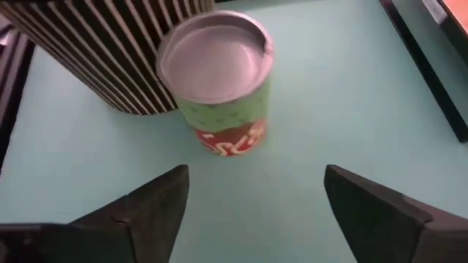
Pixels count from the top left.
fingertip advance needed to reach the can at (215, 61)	27 mm
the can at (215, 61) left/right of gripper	Left
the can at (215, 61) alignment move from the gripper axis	Left 21 mm, then up 49 mm
